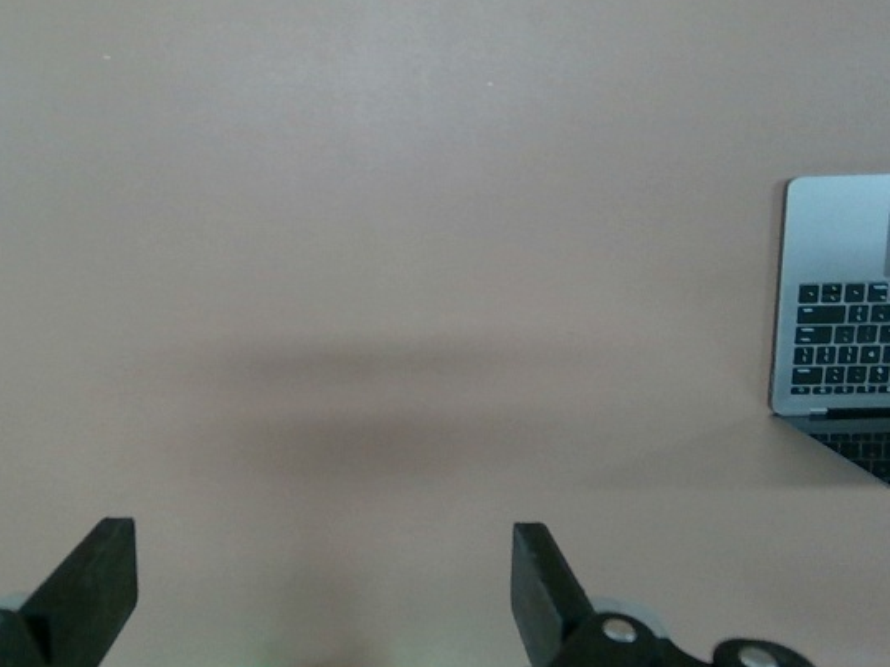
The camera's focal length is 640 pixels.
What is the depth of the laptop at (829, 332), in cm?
57.3
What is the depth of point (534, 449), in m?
0.591
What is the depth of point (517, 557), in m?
0.145
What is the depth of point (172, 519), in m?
0.620
